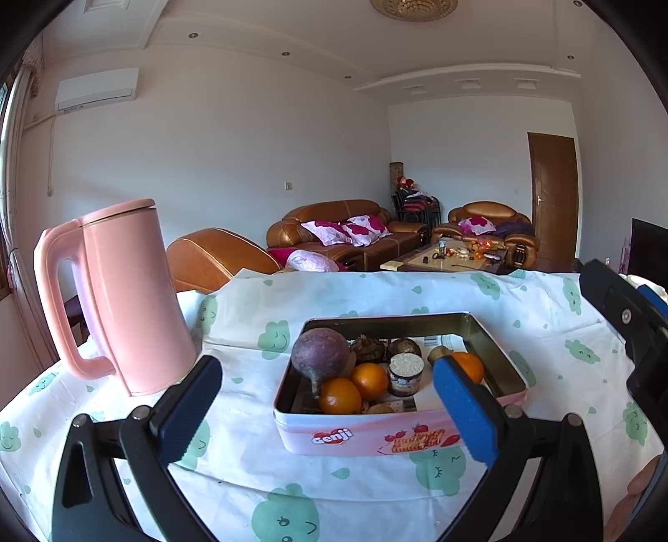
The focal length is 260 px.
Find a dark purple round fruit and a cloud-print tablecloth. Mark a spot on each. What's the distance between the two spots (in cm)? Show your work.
Dark purple round fruit: pixel (320, 355), depth ≈ 19.9 cm
Cloud-print tablecloth: pixel (418, 292), depth ≈ 32.9 cm
Offset across the image ≈ 13.6 cm
Depth offset = 32.9 - 19.9 = 13.0 cm
Total distance = √(offset across the image² + depth offset²) = √(13.6² + 13.0²) = 18.8 cm
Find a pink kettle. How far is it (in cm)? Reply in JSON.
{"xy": [121, 292], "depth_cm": 20.6}
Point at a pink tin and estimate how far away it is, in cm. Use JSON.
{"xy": [376, 434], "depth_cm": 15.5}
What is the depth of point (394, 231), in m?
3.42
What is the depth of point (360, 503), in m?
0.12
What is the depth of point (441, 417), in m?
0.15
